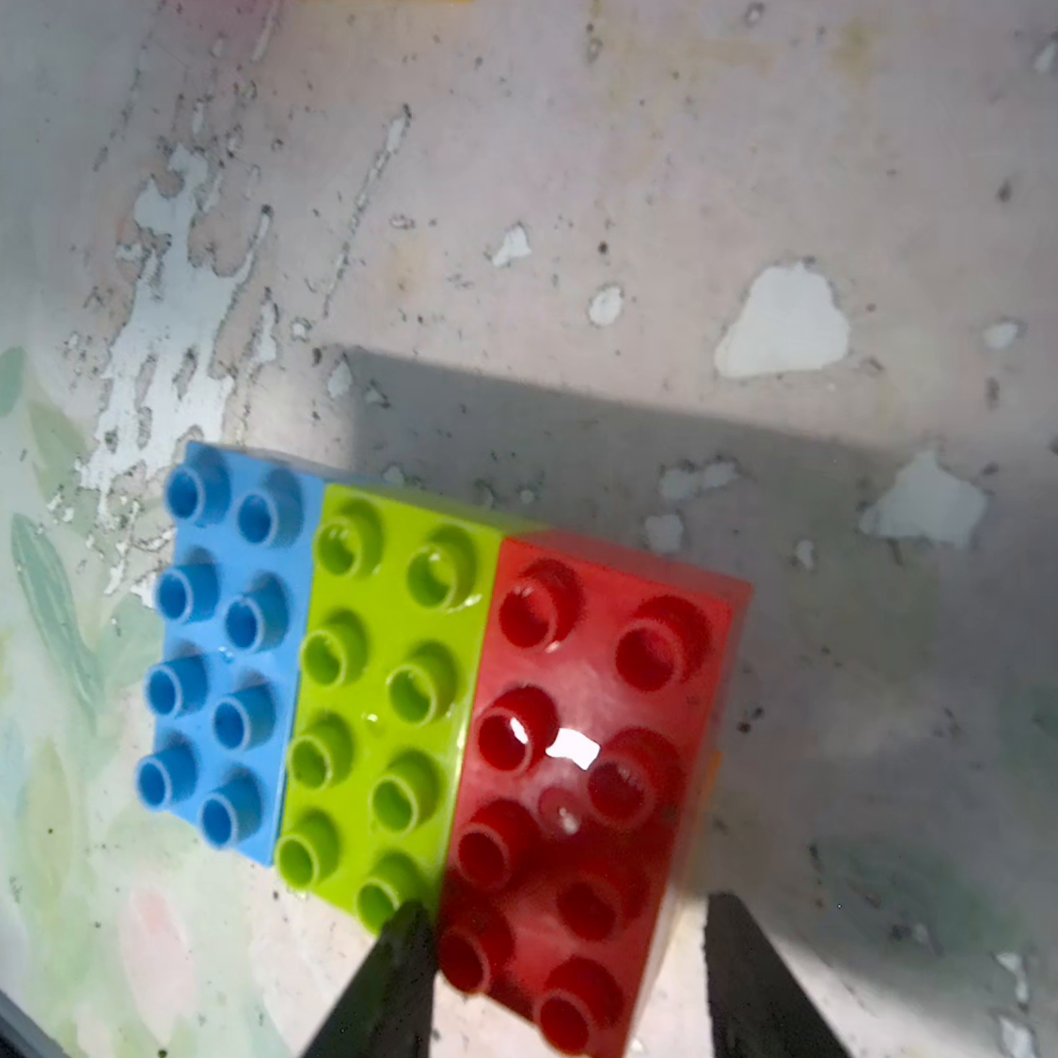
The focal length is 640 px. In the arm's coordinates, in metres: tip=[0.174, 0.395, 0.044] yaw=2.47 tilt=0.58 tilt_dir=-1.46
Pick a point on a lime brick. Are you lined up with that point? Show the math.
Lime brick: pixel (406, 555)
Spot straight below the gripper: (560, 922)
Gap right in the picture ≈ -0.019 m
Gap up in the picture ≈ 0.051 m
Picture right, in the arm's axes = (cos(yaw), sin(yaw)) = (cos(2.47), sin(2.47)) = (-0.783, 0.622)
Picture up, in the arm's axes = (-sin(yaw), cos(yaw)) = (-0.622, -0.783)
Move = gap right * picture right + gap up * picture up = -0.019 * (-0.783, 0.622) + 0.051 * (-0.622, -0.783) = (-0.017, -0.052) m
New position = tip + move = (0.174, 0.395) + (-0.017, -0.052) = (0.157, 0.343) m
Distance to move = sqrt((-0.017)^2 + (-0.052)^2) = 0.055 m
Lined up (within 0.02 m)? 0.055 >= 0.02, so no
